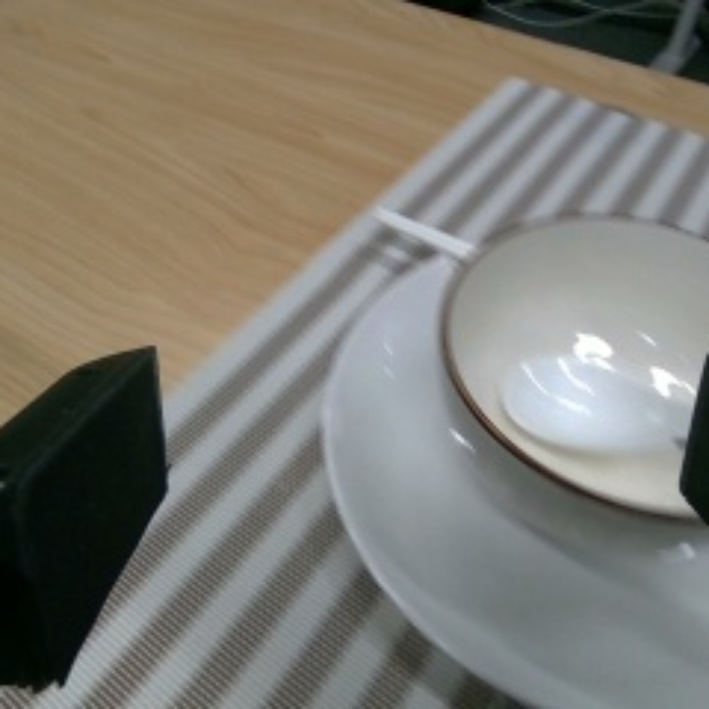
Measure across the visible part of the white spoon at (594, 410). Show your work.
Actual size ≈ 3.1 cm
Opposite edges: (585, 450), (605, 369)
Size in pixels = √((605 − 585)² + (450 − 369)²) = 83 px
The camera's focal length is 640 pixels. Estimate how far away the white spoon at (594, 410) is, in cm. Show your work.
Depth = focal length × actual size ÷ size in pixels = 640 × 3.1 ÷ 83 = 23.9 cm
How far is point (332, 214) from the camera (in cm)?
33.6
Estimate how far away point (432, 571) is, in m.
0.206
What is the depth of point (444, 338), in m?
0.191
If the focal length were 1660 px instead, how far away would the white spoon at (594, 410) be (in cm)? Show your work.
Depth = focal length × actual size ÷ size in pixels = 1660 × 3.1 ÷ 83 = 62.0 cm
